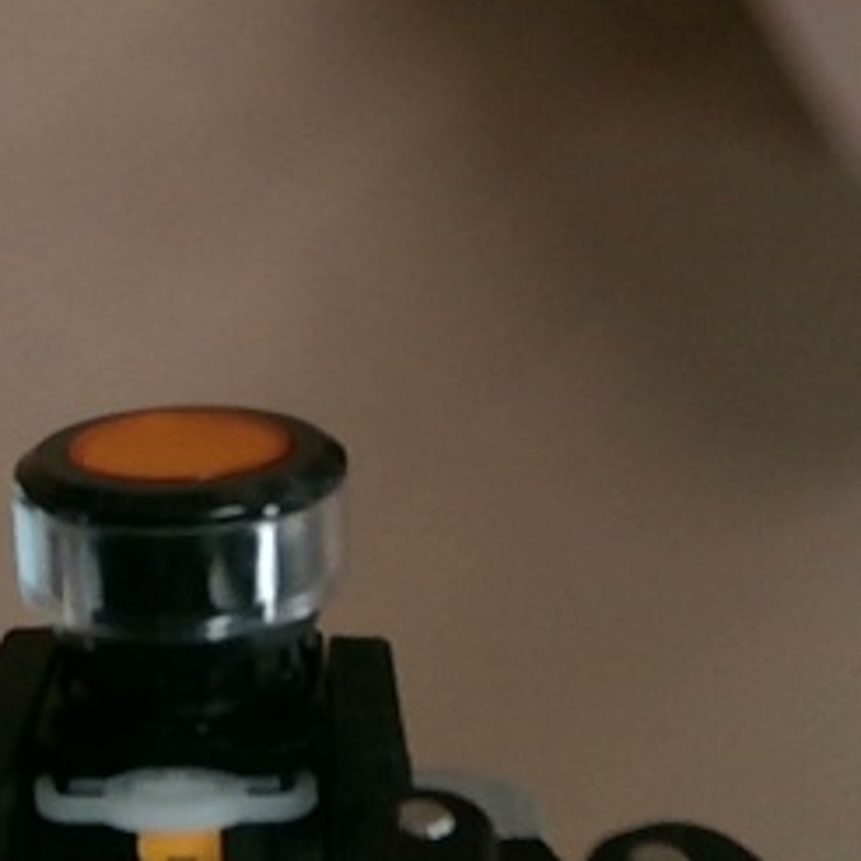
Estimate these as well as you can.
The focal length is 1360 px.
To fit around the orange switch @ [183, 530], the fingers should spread 1.2 in.
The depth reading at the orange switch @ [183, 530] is 4.9 in.
